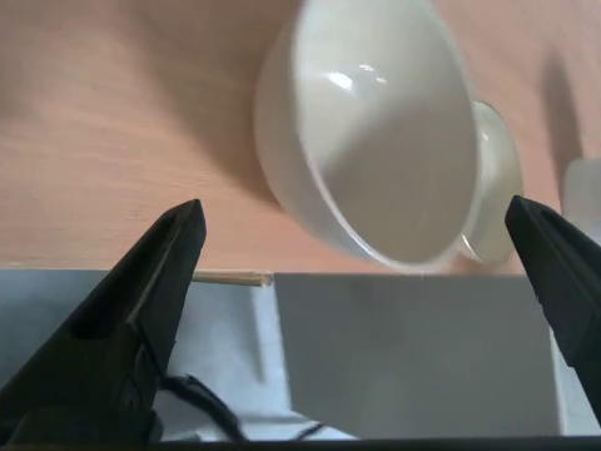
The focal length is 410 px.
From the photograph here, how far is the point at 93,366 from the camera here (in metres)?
0.07

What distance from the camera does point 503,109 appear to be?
387 millimetres

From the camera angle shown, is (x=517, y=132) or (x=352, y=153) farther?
(x=517, y=132)

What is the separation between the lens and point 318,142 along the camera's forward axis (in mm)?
216

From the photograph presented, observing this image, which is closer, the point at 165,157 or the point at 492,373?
the point at 165,157

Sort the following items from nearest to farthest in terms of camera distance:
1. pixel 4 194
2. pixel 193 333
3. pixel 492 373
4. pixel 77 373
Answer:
pixel 77 373
pixel 4 194
pixel 492 373
pixel 193 333

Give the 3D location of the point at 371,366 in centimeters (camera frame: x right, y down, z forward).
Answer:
(14.0, 27.7, 78.8)

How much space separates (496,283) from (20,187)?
0.59 metres

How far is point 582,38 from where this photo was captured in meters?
0.66

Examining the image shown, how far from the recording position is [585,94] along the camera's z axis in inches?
24.88

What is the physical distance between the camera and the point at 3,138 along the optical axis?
12.5cm

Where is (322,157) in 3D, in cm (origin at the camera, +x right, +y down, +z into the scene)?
(1.2, -3.6, 21.8)

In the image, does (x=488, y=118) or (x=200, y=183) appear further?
(x=488, y=118)

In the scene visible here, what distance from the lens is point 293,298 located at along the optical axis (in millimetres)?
953

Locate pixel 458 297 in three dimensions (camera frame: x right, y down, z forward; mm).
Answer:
(248, 113, 620)

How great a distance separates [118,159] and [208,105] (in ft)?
0.14

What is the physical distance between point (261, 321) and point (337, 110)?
933mm

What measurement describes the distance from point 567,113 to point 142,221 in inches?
24.33

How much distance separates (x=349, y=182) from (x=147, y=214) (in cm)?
11.2

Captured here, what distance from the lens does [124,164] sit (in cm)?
14.6

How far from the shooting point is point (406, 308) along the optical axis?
2.308ft

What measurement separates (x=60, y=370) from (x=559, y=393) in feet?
2.06

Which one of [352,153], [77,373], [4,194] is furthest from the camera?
[352,153]
